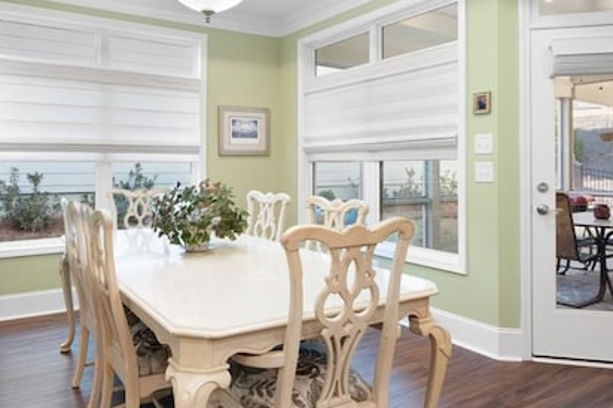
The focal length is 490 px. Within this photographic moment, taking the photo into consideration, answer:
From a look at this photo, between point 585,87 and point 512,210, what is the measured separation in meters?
0.87

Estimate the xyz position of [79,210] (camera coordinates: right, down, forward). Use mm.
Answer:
(-975, 29, 2018)

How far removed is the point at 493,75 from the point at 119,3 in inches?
121

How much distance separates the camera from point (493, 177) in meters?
3.26

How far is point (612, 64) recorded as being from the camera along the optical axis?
3065 mm

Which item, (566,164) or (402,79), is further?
(402,79)

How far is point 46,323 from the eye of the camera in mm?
3628

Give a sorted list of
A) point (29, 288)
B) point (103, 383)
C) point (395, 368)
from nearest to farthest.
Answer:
point (103, 383), point (395, 368), point (29, 288)

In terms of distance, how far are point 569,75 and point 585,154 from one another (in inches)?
19.5

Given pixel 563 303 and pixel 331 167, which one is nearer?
pixel 563 303

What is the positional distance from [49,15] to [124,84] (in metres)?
0.79

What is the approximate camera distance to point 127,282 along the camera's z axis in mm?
1964

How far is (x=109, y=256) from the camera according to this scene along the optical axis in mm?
1725

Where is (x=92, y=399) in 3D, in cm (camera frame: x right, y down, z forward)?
(-103, 93, 231)

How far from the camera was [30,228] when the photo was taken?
3.91 metres

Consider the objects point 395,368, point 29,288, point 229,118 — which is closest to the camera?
point 395,368

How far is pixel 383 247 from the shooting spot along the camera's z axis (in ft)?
14.0

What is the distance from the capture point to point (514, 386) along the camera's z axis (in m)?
2.87

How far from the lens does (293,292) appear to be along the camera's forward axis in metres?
1.43

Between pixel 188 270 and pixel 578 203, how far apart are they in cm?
248

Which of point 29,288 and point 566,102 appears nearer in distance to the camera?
point 566,102

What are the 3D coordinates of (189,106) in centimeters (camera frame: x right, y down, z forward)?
(-112, -93, 453)

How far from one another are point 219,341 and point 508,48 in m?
2.67
